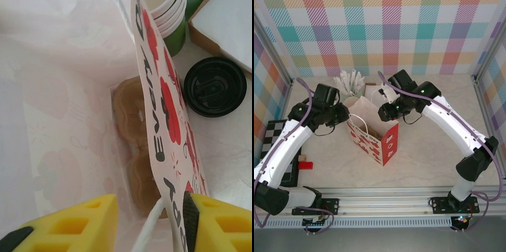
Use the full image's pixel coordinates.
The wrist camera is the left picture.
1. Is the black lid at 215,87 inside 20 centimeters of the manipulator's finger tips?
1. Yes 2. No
2. No
